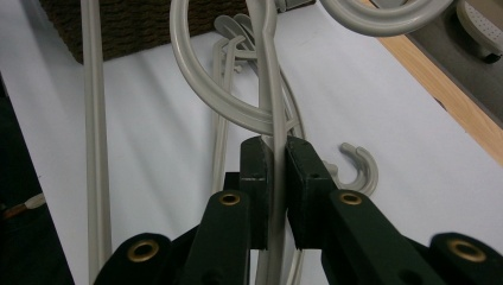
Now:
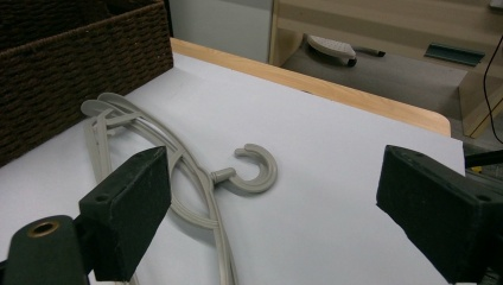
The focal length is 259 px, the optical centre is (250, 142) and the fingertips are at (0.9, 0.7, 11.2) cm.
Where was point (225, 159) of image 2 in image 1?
[329, 148]
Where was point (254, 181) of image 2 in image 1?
[349, 186]
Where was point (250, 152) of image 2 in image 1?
[358, 155]
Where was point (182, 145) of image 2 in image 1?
[297, 115]
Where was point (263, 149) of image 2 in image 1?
[373, 159]
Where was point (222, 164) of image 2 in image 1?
[325, 151]
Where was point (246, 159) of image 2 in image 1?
[348, 158]
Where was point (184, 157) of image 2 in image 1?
[295, 130]
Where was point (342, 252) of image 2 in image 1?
out of view
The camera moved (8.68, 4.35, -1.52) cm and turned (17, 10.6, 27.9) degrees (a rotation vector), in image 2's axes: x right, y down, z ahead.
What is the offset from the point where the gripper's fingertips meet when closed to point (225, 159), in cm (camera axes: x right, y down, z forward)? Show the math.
In image 1: (329, 148)
Lens distortion: small
Corrected for the turn = (329, 148) rotated by (-17, -10.6, -27.9) degrees = (294, 196)
Parallax in x = 294 - 225 = 69 px
Pixels from centre = 294 - 250 = 44 px
Depth = (focal length × move right - pixels from centre × move ahead) / parallax = (259 × 8.68 - 44 × (-1.52)) / 69 = (2248.12 - (-66.88)) / 69 = 2315 / 69 = 33.6 cm
Right of the camera = (x - centre x) × depth / focal length = (225 - 250) × 33.6 / 259 = -3.2 cm
Down from the camera = (y - centre y) × depth / focal length = (159 - 142) × 33.6 / 259 = 2.2 cm
From the fingertips = (right, down, depth) - fingertips = (-3.2, 2.2, 33.6) - (0.9, 0.7, 11.2) = (-4.1, 1.5, 22.4) cm
Would closing now pinch that exact spot? no
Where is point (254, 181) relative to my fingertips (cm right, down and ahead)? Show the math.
In image 1: (349, 186)
Lens distortion: small
Corrected for the turn = (349, 186) rotated by (-17, -10.6, -27.9) degrees = (331, 220)
Parallax in x = 331 - 254 = 77 px
Pixels from centre = 331 - 250 = 81 px
Depth = (focal length × move right - pixels from centre × move ahead) / parallax = (259 × 8.68 - 81 × (-1.52)) / 77 = (2248.12 - (-123.12)) / 77 = 2371.24 / 77 = 30.8 cm
Right of the camera = (x - centre x) × depth / focal length = (254 - 250) × 30.8 / 259 = 0.5 cm
Down from the camera = (y - centre y) × depth / focal length = (181 - 142) × 30.8 / 259 = 4.6 cm
From the fingertips = (right, down, depth) - fingertips = (0.5, 4.6, 30.8) - (0.9, 0.7, 11.2) = (-0.4, 3.9, 19.6) cm
Would closing now pinch that exact spot? no
